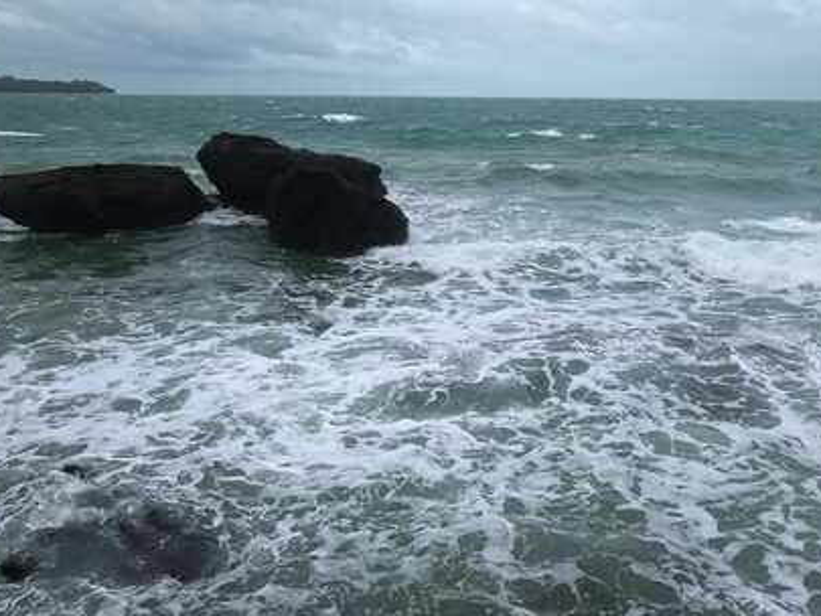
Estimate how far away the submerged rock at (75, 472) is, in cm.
679.5
